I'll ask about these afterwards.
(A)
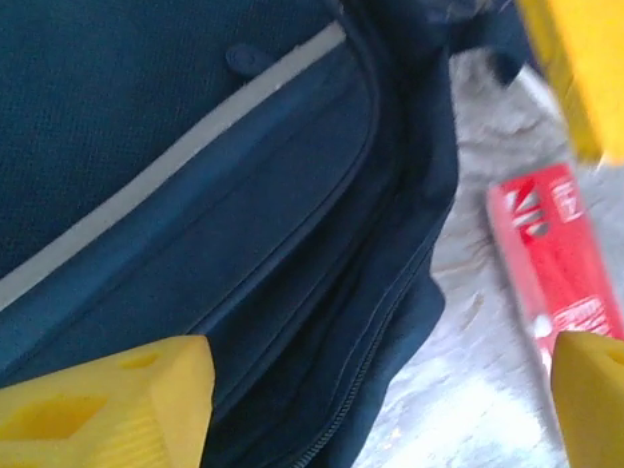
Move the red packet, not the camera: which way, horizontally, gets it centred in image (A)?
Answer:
Left
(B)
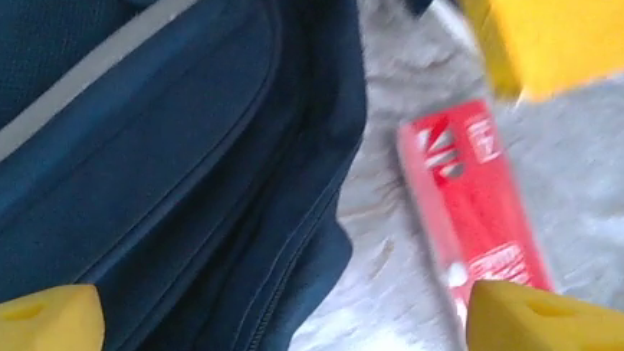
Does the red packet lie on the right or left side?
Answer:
Right
